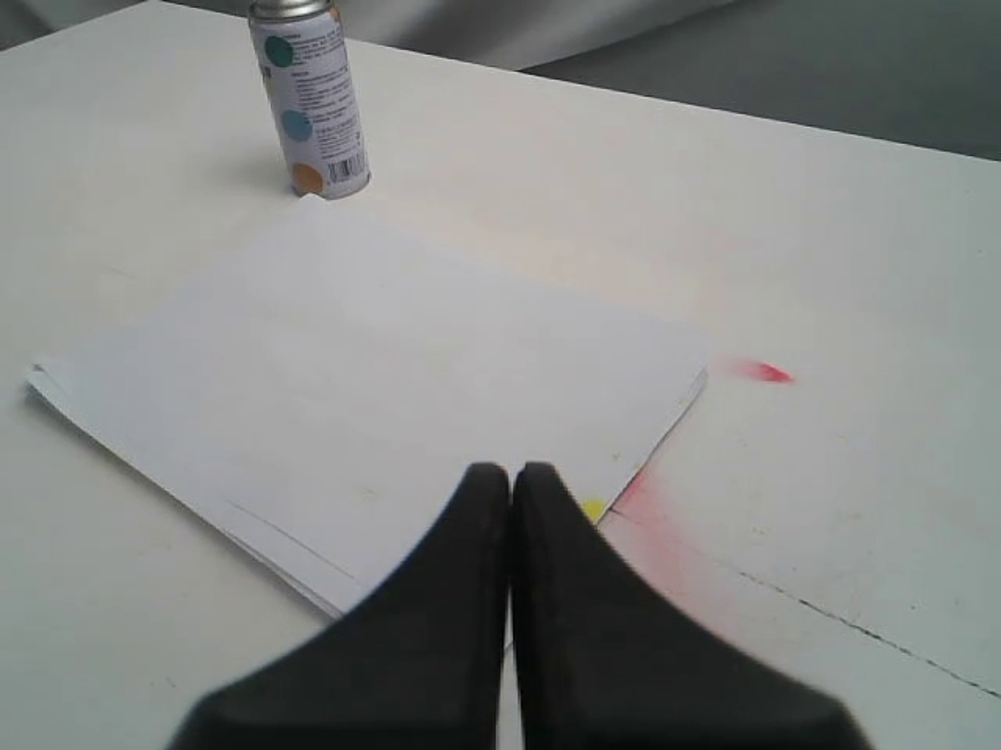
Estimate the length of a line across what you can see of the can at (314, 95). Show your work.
Physical size: about 5.7 cm
Edge pixels: (271, 104), (352, 88)
Size in the image = sqrt((352 - 271)^2 + (104 - 88)^2) = 83 px
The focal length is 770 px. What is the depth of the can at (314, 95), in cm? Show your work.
Depth = focal length * physical size / size in the image = 770 * 5.7 / 83 = 52.9 cm
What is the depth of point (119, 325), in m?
0.47
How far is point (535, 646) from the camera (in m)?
0.07
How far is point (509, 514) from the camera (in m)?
0.10
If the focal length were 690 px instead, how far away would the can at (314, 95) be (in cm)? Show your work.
Depth = focal length * physical size / size in the image = 690 * 5.7 / 83 = 47.4 cm
